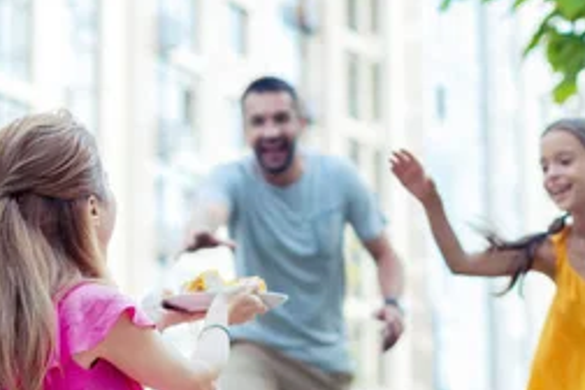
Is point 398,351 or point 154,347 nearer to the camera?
point 154,347

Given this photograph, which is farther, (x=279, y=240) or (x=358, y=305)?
(x=358, y=305)

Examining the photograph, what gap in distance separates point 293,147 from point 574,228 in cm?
158

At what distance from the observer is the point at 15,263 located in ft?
14.9

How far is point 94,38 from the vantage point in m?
36.9

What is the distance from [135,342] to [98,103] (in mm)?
32377

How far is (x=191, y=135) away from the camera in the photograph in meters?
40.1

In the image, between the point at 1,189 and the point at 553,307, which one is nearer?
the point at 1,189

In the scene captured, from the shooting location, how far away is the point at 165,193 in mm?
38495

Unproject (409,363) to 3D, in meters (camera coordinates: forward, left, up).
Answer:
(49.32, -3.35, -4.81)

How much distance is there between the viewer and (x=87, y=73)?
36.7 metres

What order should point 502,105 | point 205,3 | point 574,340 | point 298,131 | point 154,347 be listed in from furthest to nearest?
point 502,105
point 205,3
point 298,131
point 574,340
point 154,347

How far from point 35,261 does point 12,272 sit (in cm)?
7

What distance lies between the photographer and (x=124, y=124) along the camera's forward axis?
37093 mm

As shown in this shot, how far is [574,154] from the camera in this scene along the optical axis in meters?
6.54

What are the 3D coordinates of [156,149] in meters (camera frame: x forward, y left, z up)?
(38.17, 2.99, 0.99)

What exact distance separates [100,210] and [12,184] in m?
0.28

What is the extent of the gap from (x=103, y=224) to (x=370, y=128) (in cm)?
4430

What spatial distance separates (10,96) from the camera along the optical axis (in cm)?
3497

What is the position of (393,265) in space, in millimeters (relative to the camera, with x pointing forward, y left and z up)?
(7929, -462, -324)

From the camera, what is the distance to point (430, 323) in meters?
50.9

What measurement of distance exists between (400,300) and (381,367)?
40.8m

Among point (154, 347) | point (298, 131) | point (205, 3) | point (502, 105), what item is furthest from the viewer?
point (502, 105)
